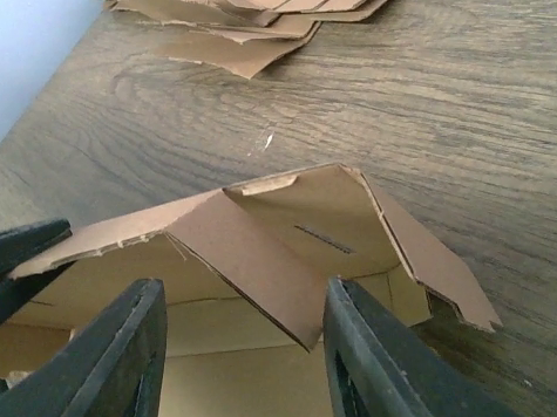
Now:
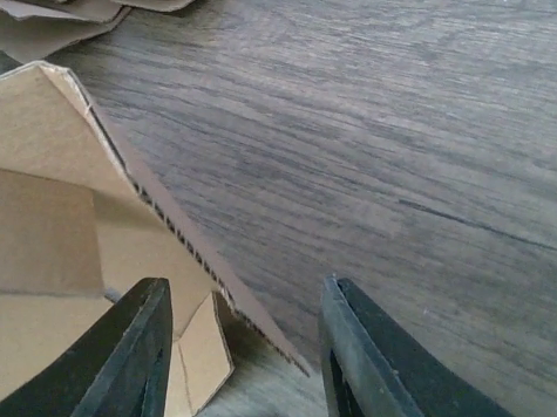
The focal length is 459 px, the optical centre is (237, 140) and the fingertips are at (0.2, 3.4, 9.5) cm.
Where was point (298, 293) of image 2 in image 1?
[502, 235]
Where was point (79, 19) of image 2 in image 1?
[282, 37]
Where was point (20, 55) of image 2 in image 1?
[240, 71]
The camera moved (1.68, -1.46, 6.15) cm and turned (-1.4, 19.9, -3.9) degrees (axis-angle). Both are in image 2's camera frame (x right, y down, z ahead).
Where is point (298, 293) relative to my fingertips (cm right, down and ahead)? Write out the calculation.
In image 1: (502, 235)
Lens distortion: small
With the camera's turn undone = (502, 235) rotated by (1.4, -19.9, 3.9) degrees = (313, 223)
Parallax in y = 223 − 293 = -70 px
Pixels from centre = 223 − 140 = 83 px
Depth = (focal length × move down − pixels from centre × move ahead) / parallax = (459 × (-1.46) − 83 × 6.15) / (-70) = (-670.14 − 510.45) / (-70) = -1180.59 / (-70) = 16.9 cm
Right of the camera = (x − centre x) × depth / focal length = (298 − 237) × 16.9 / 459 = 2.2 cm
Down from the camera = (y − centre y) × depth / focal length = (293 − 140) × 16.9 / 459 = 5.6 cm
From the fingertips = (right, down, depth) − fingertips = (2.2, 5.6, 16.9) − (0.2, 3.4, 9.5) = (2.0, 2.2, 7.4) cm
If I closed now, would that point be between the fingertips? no
